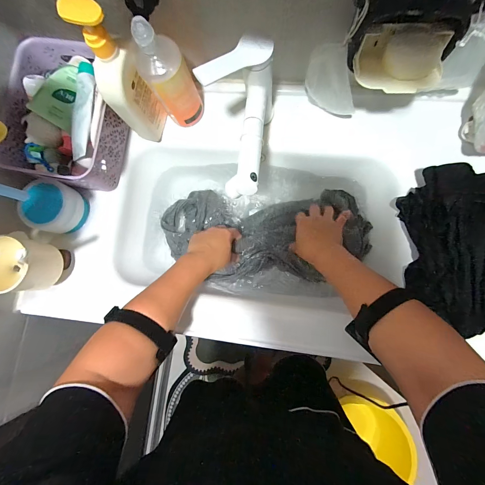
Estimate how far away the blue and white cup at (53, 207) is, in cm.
46.9
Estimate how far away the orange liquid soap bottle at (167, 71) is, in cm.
42.0
